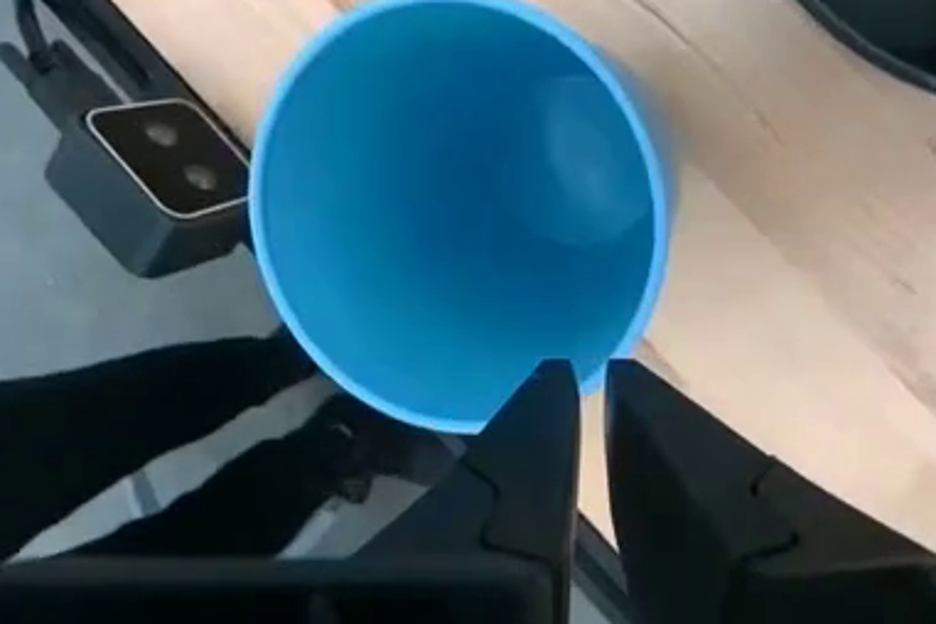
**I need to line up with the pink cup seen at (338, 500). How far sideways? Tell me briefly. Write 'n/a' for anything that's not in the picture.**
n/a

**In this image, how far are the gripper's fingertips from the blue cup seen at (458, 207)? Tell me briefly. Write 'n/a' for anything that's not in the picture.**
From the end effector fingertips to the blue cup seen at (458, 207) it is 101 millimetres.

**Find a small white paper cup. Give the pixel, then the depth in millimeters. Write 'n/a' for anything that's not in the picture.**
n/a

